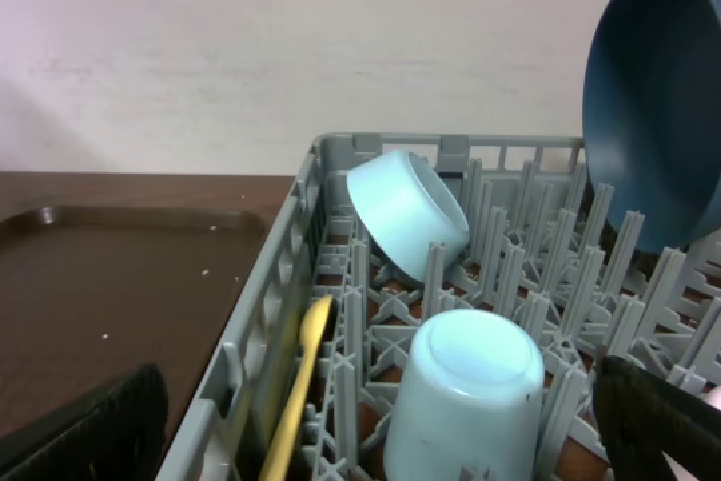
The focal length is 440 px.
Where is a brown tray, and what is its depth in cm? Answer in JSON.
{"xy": [95, 289], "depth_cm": 38.6}
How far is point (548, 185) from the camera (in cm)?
47.2
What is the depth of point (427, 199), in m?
0.319
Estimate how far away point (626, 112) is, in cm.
38.3
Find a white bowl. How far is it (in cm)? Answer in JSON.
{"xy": [406, 206], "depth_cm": 31.8}
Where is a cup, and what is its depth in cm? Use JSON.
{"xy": [462, 433], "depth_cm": 17.2}
